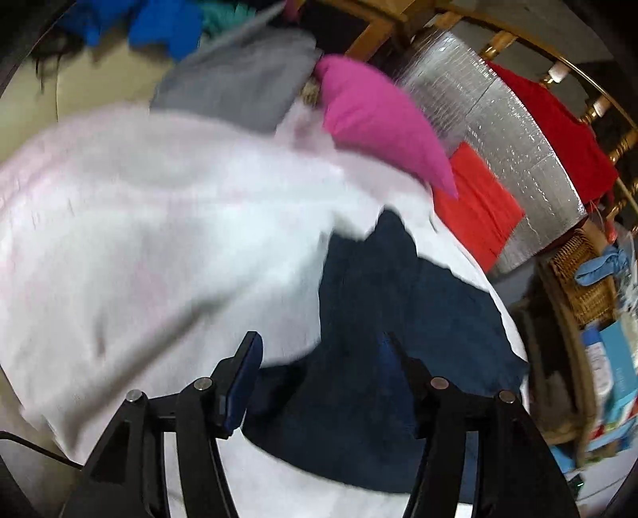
how far behind pixel (209, 273), depth-wise, is the silver foil mat at (498, 132)? Use a full sentence. Answer: The distance from the camera to the silver foil mat at (498, 132) minus the distance to pixel (209, 273) comes out to 44.8 cm.
Between the white bed cover at (159, 247) and the orange-red cloth at (478, 207), which is nearer the lens? Use a full sentence. Answer: In the depth comparison of the orange-red cloth at (478, 207) and the white bed cover at (159, 247), the closer one is the white bed cover.
which one is more distant pixel (505, 230) or the pink pillow at (379, 119)
Use a full sentence. Answer: Of pixel (505, 230) and the pink pillow at (379, 119), the camera is farther from pixel (505, 230).
Find how much deeper pixel (490, 216) is than the grey cloth at (239, 87) in this image. Use a full sentence. Answer: The range offset of pixel (490, 216) beyond the grey cloth at (239, 87) is 40.3 cm.
i need the depth for pixel (327, 97)
Tell me briefly. Answer: Pixel (327, 97) is at a depth of 42.5 cm.
Say the depth of pixel (355, 216). Use a full sentence. Answer: In this image, the depth of pixel (355, 216) is roughly 37.2 cm.
Compare pixel (483, 316) with pixel (289, 254): which one is closer to the camera? Use a full sentence. Answer: In the depth comparison of pixel (483, 316) and pixel (289, 254), the closer one is pixel (289, 254).
Report the point-to-point distance between the orange-red cloth at (478, 207) and the silver foil mat at (498, 132). Use a full sentence. Answer: Measured point to point, the orange-red cloth at (478, 207) and the silver foil mat at (498, 132) are 35.0 cm apart.
